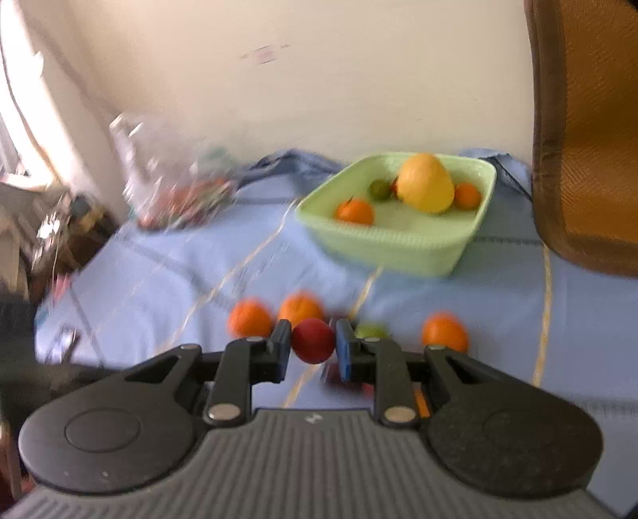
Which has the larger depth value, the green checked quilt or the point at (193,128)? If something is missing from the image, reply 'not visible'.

not visible

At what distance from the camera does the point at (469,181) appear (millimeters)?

It's about 288 millimetres away.

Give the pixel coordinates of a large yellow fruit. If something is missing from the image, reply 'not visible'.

(426,190)

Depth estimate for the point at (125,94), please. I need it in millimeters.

It's 536 millimetres away.

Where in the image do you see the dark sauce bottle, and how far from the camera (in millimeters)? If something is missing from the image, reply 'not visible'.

not visible

